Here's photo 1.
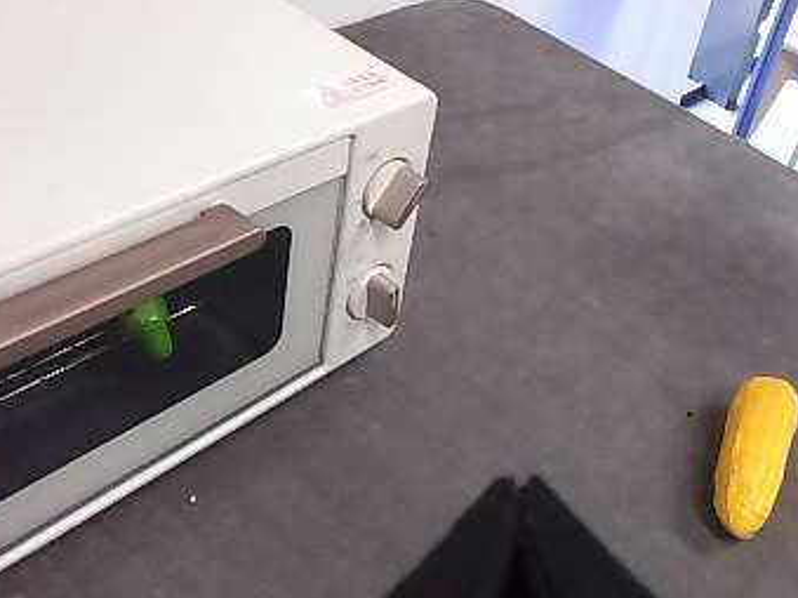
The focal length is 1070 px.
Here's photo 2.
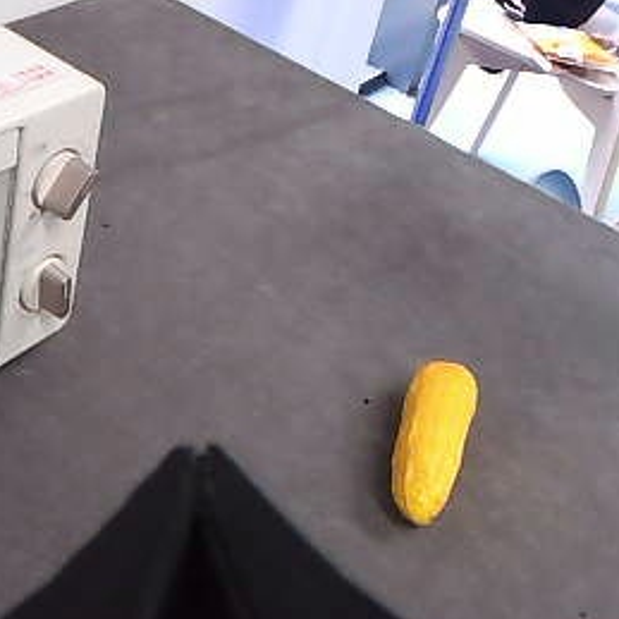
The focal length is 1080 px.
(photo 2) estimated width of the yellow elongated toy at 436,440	4 centimeters
